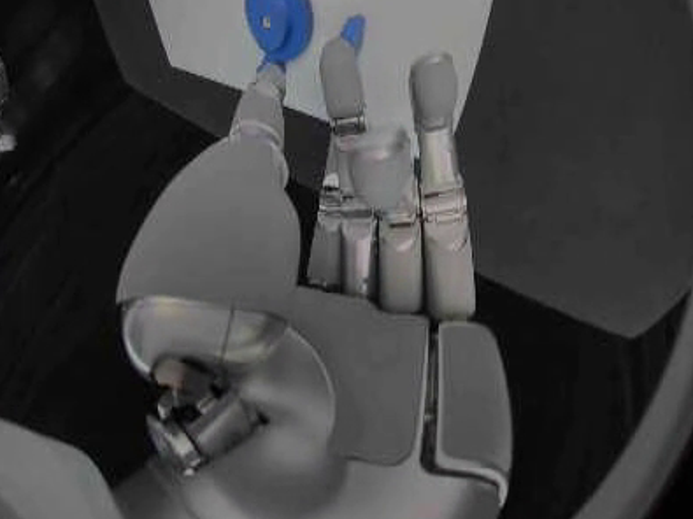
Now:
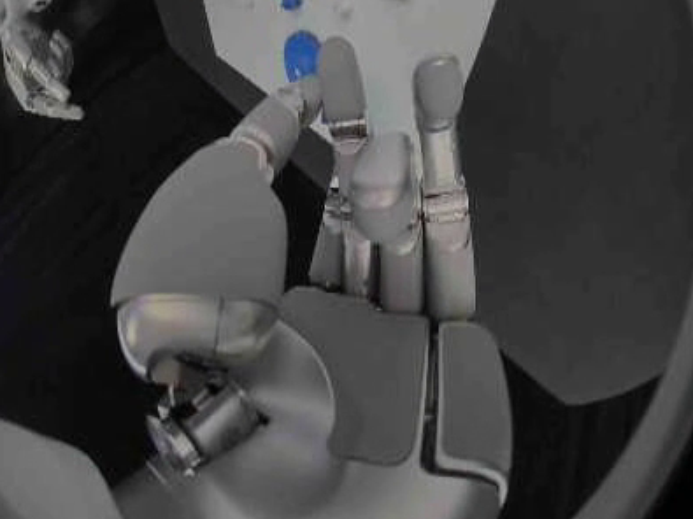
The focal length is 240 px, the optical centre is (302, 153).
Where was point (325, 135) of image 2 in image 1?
[317, 115]
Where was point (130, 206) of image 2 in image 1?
[103, 269]
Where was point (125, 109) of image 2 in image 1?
[89, 166]
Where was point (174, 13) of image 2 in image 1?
[124, 39]
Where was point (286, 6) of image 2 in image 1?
out of view
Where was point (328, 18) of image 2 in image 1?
out of view
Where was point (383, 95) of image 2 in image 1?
[389, 11]
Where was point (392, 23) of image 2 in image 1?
out of view
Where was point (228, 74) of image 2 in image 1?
[187, 85]
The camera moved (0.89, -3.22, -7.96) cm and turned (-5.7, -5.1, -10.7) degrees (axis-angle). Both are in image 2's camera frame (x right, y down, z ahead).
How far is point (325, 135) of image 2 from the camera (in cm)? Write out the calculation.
Match in image 1: (317, 115)
Lens distortion: too large to triangulate
Estimated depth ≈ 29.7 cm
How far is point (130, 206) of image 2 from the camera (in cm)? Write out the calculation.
Match in image 1: (103, 269)
Lens distortion: too large to triangulate
Estimated depth ≈ 65.7 cm
